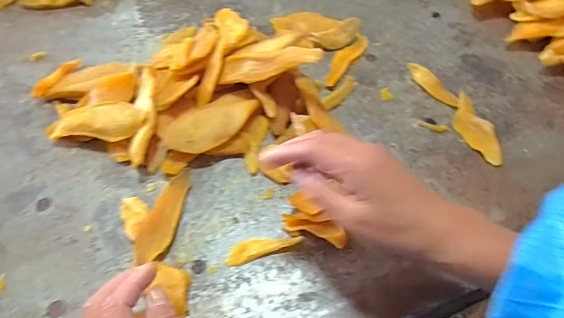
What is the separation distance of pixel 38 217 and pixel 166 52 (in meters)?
0.258

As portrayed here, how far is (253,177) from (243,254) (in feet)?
0.296

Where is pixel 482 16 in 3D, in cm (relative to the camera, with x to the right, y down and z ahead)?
(29.1, -20.6, 60.5)

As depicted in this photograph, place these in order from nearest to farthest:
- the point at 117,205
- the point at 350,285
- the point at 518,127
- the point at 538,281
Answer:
the point at 538,281, the point at 350,285, the point at 117,205, the point at 518,127

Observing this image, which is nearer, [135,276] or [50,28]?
[135,276]

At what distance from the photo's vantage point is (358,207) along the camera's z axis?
284 millimetres

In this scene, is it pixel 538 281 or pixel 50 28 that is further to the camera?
pixel 50 28

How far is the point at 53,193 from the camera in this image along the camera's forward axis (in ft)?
1.445

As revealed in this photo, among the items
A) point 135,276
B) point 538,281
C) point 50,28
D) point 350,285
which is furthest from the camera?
point 50,28

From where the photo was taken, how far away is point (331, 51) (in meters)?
0.554

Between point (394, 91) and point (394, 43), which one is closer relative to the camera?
point (394, 91)

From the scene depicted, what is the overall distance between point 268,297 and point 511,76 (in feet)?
1.333

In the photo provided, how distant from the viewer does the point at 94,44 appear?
59.6 centimetres

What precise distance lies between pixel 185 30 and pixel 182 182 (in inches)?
10.04

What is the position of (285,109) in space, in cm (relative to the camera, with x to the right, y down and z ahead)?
(0.3, -5.5, 47.0)

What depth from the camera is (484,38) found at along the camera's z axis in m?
0.573

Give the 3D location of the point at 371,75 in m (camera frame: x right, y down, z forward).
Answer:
(0.113, -0.106, 0.531)

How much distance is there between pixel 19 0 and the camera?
25.73 inches

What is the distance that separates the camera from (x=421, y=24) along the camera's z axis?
23.53 inches

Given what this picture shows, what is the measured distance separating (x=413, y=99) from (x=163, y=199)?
31.2 centimetres

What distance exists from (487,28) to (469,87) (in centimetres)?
13.5

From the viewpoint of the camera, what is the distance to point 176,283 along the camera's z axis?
0.365 metres

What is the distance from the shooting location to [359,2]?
0.624 m
